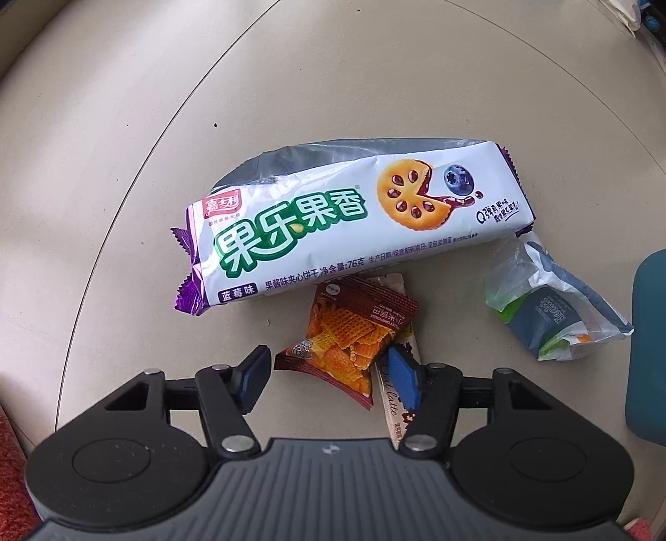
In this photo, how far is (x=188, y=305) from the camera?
0.422 feet

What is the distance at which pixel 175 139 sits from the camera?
0.583 feet

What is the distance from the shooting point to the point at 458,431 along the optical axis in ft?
0.527

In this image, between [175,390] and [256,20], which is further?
[256,20]

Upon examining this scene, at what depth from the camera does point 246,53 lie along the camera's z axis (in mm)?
192

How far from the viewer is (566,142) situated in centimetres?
20.7

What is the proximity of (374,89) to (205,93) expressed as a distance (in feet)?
0.405

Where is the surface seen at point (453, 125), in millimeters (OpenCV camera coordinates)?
(87, -107, 195)

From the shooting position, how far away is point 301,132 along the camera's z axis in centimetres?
18.5

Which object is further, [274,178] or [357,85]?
[357,85]

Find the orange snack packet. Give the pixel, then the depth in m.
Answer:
(350,333), 0.147 m

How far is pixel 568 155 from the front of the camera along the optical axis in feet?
0.671

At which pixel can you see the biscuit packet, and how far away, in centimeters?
[354, 221], 12.7 centimeters

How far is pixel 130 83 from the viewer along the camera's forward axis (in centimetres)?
18.2

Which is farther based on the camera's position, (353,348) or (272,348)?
(272,348)

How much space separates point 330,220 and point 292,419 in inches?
4.38

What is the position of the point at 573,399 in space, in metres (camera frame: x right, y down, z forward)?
(0.188, 0.100, 0.172)

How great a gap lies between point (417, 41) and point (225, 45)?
0.163 meters

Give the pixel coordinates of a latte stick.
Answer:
[398,400]

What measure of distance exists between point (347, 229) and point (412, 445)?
0.291 feet
